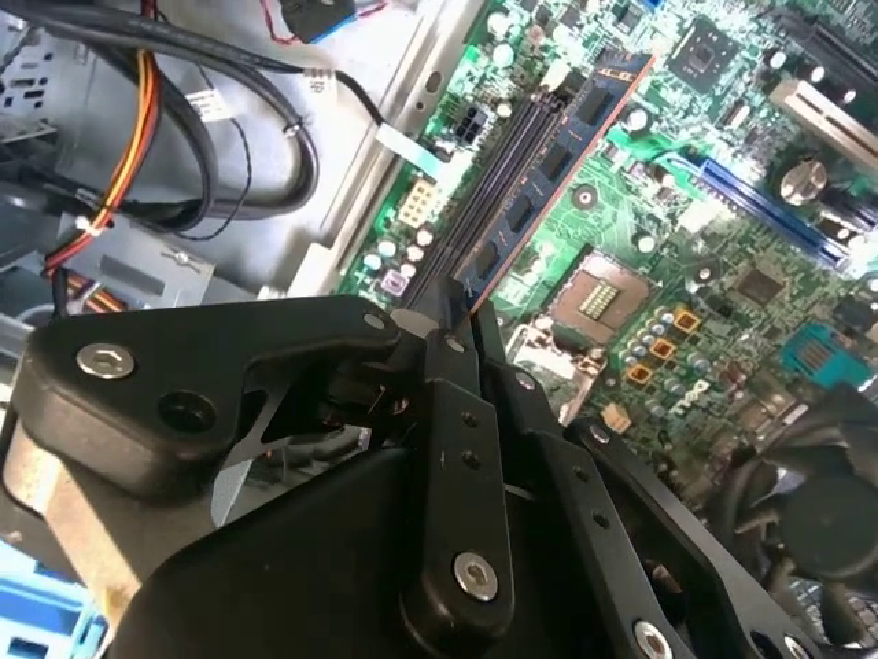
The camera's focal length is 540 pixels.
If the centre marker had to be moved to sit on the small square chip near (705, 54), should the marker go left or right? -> Right.
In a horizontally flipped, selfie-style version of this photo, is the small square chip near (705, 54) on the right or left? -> Left.
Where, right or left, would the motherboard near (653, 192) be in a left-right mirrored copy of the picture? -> Left.
